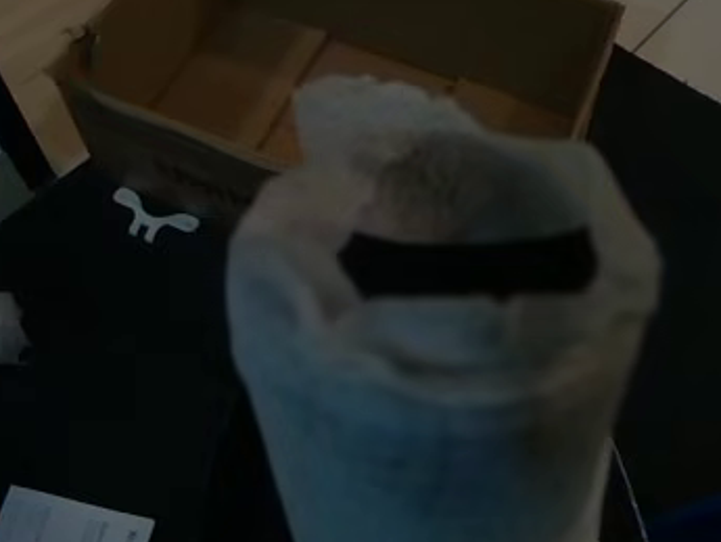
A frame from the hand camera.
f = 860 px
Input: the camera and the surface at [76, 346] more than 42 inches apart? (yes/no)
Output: no
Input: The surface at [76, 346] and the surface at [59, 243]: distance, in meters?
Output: 0.116 meters
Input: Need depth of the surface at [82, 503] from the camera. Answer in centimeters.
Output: 70.3 centimeters
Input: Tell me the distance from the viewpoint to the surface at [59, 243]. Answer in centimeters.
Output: 82.4 centimeters
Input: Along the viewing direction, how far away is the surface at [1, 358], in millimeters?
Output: 726 millimeters
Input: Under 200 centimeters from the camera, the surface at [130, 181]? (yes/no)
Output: yes
